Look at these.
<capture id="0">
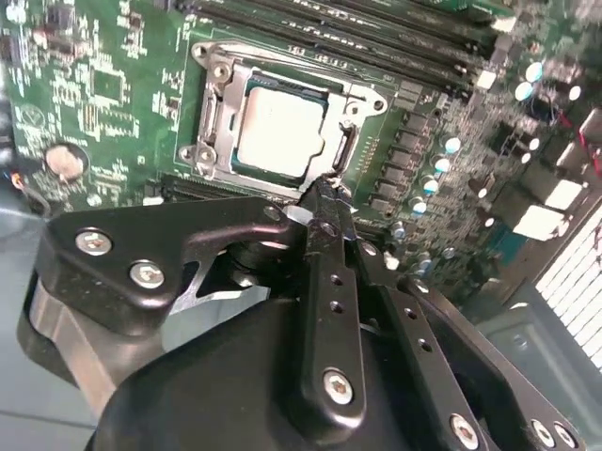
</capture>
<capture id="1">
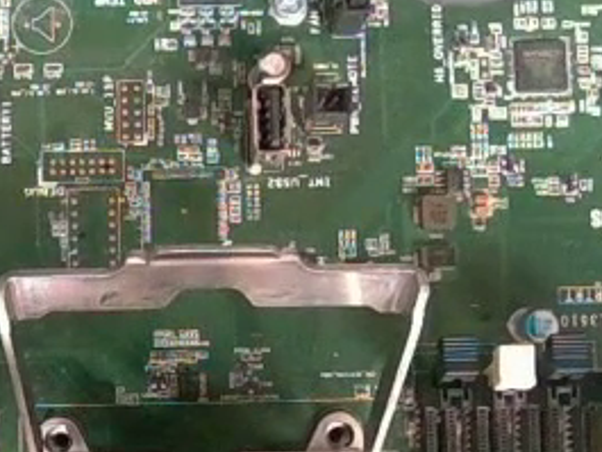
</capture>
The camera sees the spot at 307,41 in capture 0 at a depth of 17.9 cm.
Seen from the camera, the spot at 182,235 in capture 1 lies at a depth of 18.2 cm.
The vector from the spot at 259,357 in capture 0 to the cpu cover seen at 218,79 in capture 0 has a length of 15.5 cm.
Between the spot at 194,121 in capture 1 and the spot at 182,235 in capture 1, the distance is 2.3 cm.
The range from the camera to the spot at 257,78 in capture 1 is 18.2 cm.
